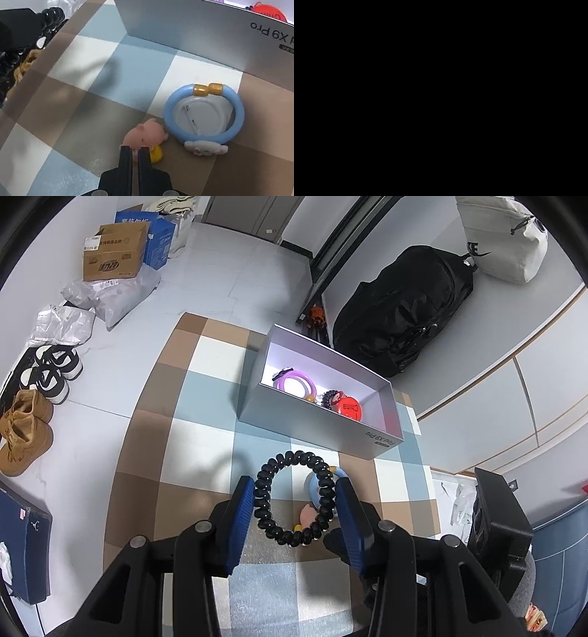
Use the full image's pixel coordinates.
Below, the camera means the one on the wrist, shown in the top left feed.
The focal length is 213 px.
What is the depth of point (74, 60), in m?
0.225
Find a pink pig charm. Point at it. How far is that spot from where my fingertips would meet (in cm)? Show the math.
Where the fingertips would meet: pixel (136, 156), depth ≈ 12.9 cm
Pink pig charm: pixel (145, 134), depth ≈ 14.9 cm
Ahead = object depth - fingertip depth = 14.9 - 12.9 = 2.0 cm
Right of the fingertips ≈ 0.6 cm
Down from the fingertips ≈ -1.0 cm
Total distance = √(ahead² + right² + down²) = √(2.0² + 0.6² + (-1.0)²) = 2.3 cm
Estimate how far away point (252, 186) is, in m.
0.117
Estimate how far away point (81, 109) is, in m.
0.189
